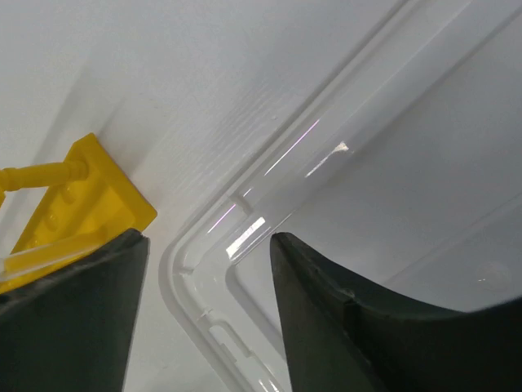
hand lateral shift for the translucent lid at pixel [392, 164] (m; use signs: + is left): -0.086
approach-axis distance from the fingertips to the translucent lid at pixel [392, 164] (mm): 34
